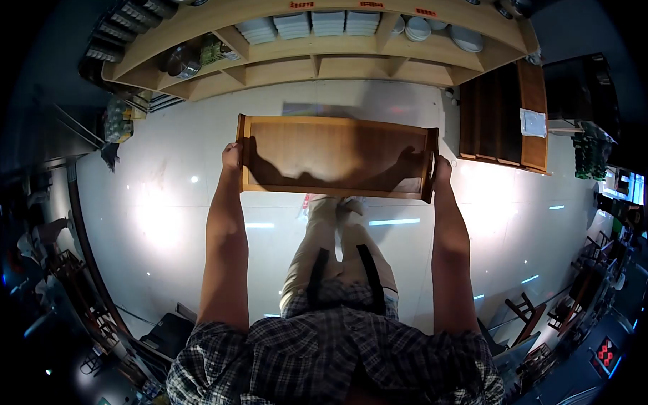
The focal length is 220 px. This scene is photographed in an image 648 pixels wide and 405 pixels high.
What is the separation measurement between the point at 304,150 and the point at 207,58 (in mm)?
741

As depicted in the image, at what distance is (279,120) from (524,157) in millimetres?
1057

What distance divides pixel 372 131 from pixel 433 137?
0.695 ft

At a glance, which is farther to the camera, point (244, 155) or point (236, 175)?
point (244, 155)

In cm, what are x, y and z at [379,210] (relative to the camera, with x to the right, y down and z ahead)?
(35.3, 5.1, 137.2)

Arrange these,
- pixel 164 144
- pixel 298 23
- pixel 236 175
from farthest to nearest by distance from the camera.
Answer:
1. pixel 164 144
2. pixel 298 23
3. pixel 236 175

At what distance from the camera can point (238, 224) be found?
1.294ft

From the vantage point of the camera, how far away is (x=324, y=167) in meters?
0.694

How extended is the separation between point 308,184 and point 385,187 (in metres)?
0.260

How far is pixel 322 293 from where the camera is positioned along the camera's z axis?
1.508ft

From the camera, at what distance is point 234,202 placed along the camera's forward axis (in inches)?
16.90

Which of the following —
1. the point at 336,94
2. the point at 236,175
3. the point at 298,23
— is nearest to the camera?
the point at 236,175

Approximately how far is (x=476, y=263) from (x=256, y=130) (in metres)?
1.997

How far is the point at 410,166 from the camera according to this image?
687 millimetres

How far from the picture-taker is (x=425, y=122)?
1269 mm

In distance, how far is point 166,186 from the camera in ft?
4.663

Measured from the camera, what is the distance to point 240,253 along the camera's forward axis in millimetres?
355

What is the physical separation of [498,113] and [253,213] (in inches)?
63.45

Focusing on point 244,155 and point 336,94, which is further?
point 336,94

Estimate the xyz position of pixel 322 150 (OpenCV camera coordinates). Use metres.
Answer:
(-0.004, -0.166, 0.681)

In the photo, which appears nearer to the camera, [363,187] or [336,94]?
[363,187]

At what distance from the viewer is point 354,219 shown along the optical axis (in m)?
1.232

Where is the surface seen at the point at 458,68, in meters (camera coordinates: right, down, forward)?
(0.840, -0.830, 0.982)
